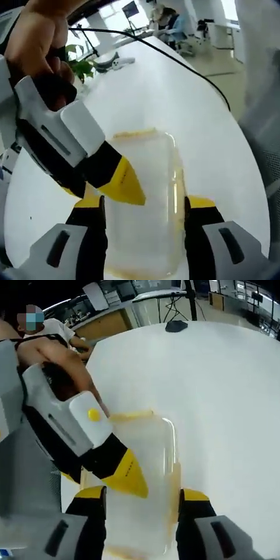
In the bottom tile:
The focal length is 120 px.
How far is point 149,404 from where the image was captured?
23.8 centimetres

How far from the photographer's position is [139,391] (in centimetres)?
26.0

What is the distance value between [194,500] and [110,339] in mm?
589

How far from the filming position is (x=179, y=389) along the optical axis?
23.5 cm

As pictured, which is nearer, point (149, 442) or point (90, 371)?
point (149, 442)

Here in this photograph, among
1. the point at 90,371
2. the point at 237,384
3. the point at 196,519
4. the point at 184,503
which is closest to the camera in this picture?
the point at 196,519

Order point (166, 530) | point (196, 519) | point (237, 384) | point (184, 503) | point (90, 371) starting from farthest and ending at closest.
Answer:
1. point (90, 371)
2. point (237, 384)
3. point (166, 530)
4. point (184, 503)
5. point (196, 519)

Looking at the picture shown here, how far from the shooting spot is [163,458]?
0.186 m

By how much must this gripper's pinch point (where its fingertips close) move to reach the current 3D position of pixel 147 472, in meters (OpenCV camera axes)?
(0.000, 0.019, 0.059)

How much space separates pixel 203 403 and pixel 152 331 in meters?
0.371

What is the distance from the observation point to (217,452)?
16.4 centimetres

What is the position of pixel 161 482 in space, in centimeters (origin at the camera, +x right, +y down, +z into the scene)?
(3.3, 9.6, 17.0)

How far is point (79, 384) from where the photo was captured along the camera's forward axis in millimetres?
83

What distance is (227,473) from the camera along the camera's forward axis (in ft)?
0.473

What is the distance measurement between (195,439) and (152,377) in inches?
6.47

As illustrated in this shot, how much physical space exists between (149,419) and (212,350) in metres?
0.281

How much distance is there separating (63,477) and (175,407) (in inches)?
11.20

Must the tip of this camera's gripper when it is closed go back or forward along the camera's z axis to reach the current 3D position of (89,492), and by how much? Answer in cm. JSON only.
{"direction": "back", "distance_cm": 3.5}

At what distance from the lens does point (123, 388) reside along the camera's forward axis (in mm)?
277

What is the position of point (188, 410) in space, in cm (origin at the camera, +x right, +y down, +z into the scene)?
(8.7, -1.7, 21.0)

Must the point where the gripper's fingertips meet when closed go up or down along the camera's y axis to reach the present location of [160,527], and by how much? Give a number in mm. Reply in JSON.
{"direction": "down", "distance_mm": 101}

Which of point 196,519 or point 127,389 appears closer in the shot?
point 196,519

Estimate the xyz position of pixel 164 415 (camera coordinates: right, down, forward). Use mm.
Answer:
(45, -8, 219)

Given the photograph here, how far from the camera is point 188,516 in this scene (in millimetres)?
54

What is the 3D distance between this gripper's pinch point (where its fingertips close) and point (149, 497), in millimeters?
69

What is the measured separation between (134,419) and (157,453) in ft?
0.251

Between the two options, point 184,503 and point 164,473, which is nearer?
point 184,503
